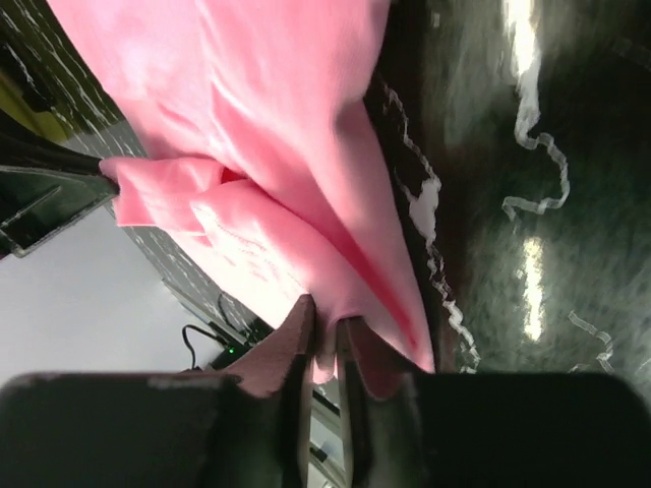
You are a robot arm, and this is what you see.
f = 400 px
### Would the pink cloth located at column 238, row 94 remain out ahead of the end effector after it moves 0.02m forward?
Yes

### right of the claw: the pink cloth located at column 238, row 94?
No

